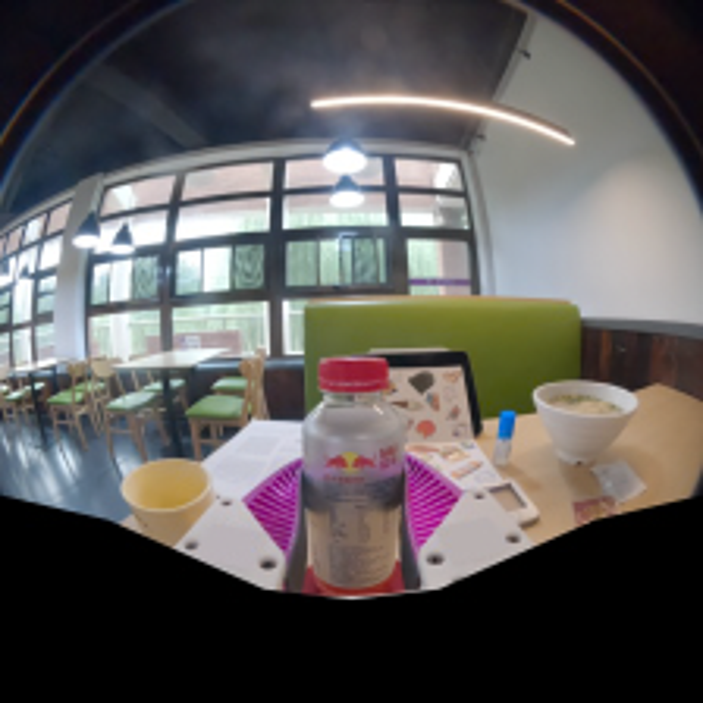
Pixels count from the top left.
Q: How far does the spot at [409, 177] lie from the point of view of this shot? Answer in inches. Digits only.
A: 112.0
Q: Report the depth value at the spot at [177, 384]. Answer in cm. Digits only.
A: 213.2
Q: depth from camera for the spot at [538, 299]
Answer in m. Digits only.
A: 1.026
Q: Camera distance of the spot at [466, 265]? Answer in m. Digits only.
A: 2.966
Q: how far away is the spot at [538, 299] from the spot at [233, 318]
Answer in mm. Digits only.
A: 2867
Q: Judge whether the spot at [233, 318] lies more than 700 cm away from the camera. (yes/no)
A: No
